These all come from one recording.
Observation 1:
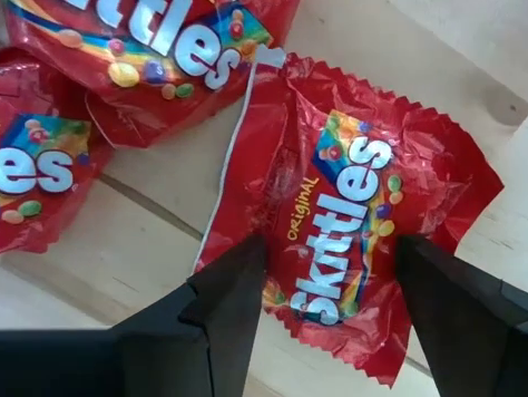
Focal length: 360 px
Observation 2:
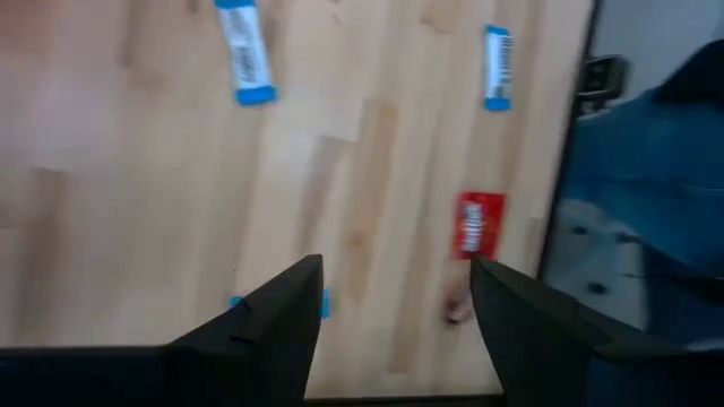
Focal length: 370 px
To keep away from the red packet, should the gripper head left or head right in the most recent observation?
Left.
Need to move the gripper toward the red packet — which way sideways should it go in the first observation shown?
Left.
